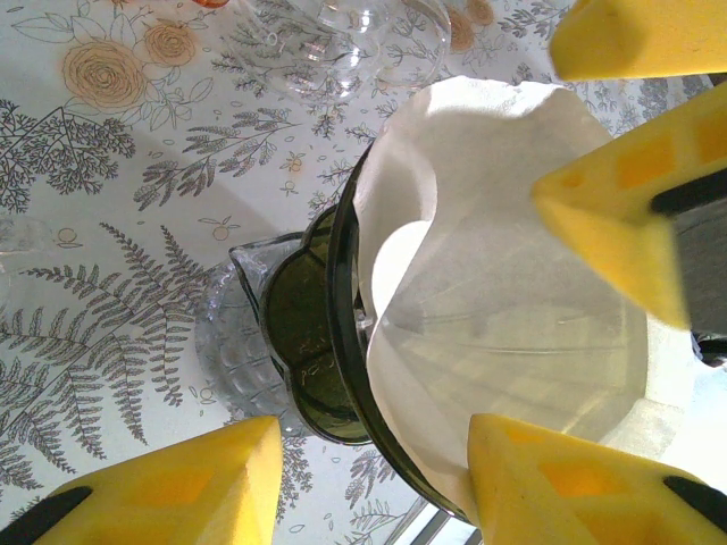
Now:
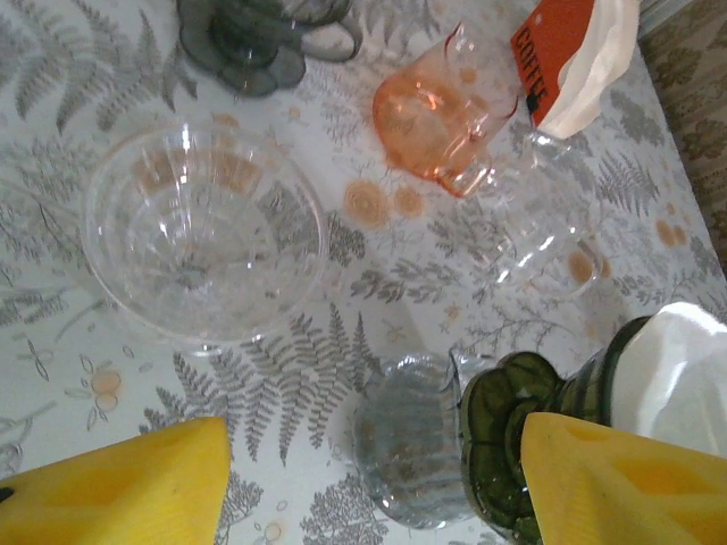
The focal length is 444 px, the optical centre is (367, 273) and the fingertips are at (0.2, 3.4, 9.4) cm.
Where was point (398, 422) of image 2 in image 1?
[254, 338]
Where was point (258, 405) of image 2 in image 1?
[75, 401]
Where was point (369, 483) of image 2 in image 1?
[268, 401]
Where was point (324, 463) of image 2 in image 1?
[196, 415]
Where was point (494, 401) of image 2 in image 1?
[306, 297]
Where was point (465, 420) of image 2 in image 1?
[268, 341]
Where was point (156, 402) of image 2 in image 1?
out of view
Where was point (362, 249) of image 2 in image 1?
[128, 141]
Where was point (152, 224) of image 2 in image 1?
out of view
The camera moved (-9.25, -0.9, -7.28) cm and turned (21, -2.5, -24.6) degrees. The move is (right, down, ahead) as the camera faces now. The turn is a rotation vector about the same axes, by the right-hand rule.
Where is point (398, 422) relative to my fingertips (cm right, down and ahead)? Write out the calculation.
In image 1: (254, 338)
Lens distortion: small
Corrected for the turn = (254, 338) rotated by (-21, 2.5, 24.6) degrees = (208, 457)
Shift in x = 208 - 398 = -190 px
Pixels from centre = 208 - 367 = -159 px
Depth = (focal length * move right - pixels from centre * move ahead) / shift = (444 * (-9.25) - (-159) * (-7.28)) / (-190) = (-4107 - 1157.52) / (-190) = -5264.52 / (-190) = 27.7 cm
Right of the camera = (x - centre x) * depth / focal length = (398 - 367) * 27.7 / 444 = 1.9 cm
Down from the camera = (y - centre y) * depth / focal length = (422 - 273) * 27.7 / 444 = 9.3 cm
Offset = (right, down, depth) - fingertips = (1.9, 9.3, 27.7) - (0.2, 3.4, 9.4) = (1.7, 5.9, 18.3) cm
Would the fingertips close on that exact spot? no
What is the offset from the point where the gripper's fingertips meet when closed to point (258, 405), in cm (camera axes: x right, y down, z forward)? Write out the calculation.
In image 1: (75, 401)
Lens distortion: small
Corrected for the turn = (75, 401) rotated by (-21, 2.5, 24.6) degrees = (1, 437)
Shift in x = 1 - 258 = -257 px
Pixels from centre = 1 - 367 = -366 px
Depth = (focal length * move right - pixels from centre * move ahead) / shift = (444 * (-9.25) - (-366) * (-7.28)) / (-257) = (-4107 - 2664.48) / (-257) = -6771.48 / (-257) = 26.3 cm
Right of the camera = (x - centre x) * depth / focal length = (258 - 367) * 26.3 / 444 = -6.5 cm
Down from the camera = (y - centre y) * depth / focal length = (405 - 273) * 26.3 / 444 = 7.8 cm
Offset = (right, down, depth) - fingertips = (-6.5, 7.8, 26.3) - (0.2, 3.4, 9.4) = (-6.7, 4.4, 16.9) cm
Would the fingertips close on that exact spot? no
